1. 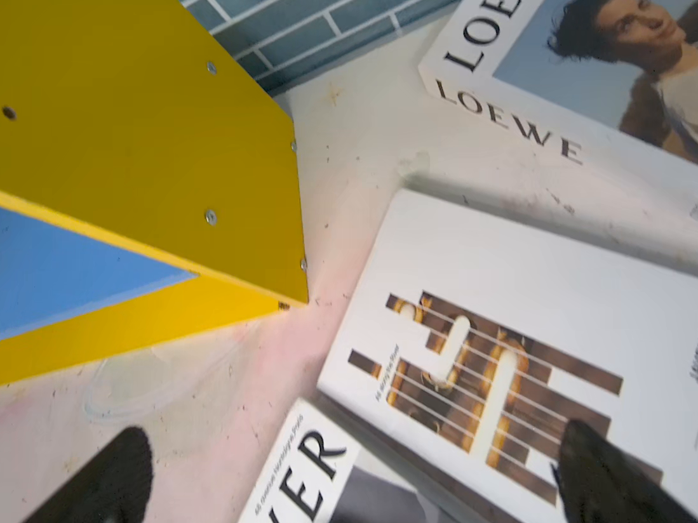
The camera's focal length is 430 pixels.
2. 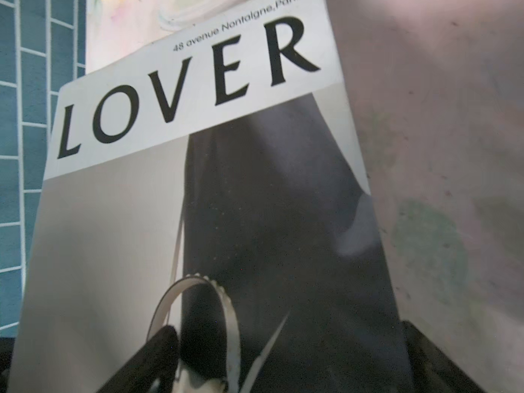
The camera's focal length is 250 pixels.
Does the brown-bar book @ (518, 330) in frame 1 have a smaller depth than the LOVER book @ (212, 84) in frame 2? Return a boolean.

false

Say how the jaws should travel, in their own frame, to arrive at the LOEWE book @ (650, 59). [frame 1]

right 22.5 centimetres, up 3.3 centimetres, forward 25.9 centimetres

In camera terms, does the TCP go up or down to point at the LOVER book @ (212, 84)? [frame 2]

up

